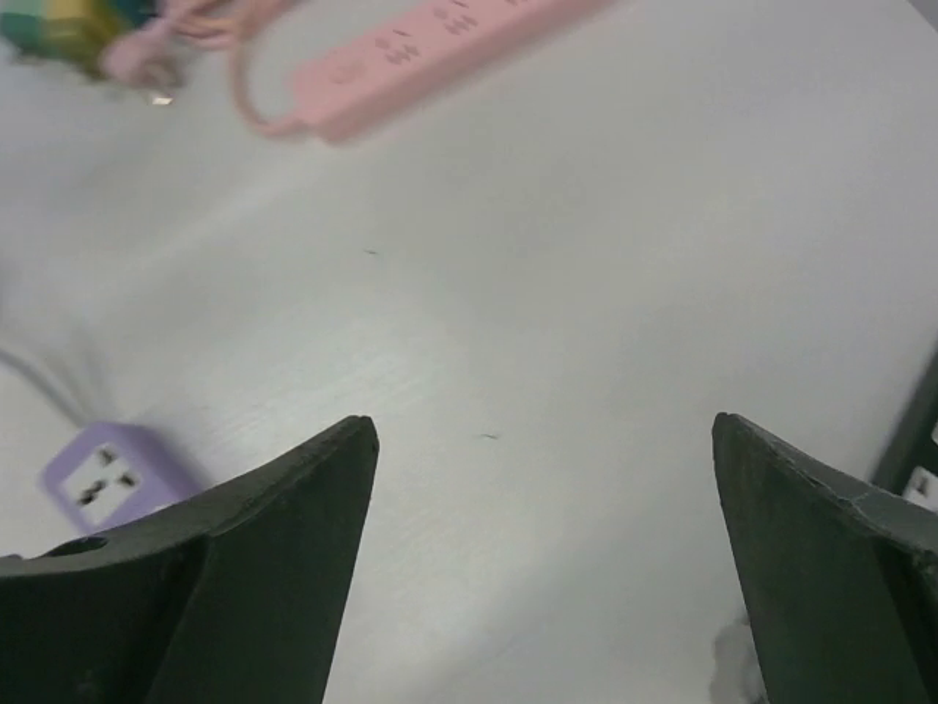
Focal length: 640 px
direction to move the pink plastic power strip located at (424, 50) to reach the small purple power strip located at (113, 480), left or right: left
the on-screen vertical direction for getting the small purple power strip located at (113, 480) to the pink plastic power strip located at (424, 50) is up
